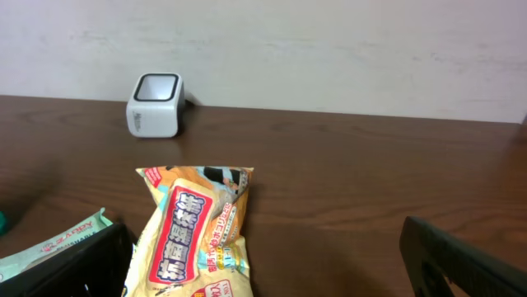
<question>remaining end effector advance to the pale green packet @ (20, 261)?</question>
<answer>91 millimeters forward.</answer>
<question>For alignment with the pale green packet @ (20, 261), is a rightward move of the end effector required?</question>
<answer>no</answer>
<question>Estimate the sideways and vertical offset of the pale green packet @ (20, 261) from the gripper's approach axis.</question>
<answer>204 millimeters left; 109 millimeters down.</answer>
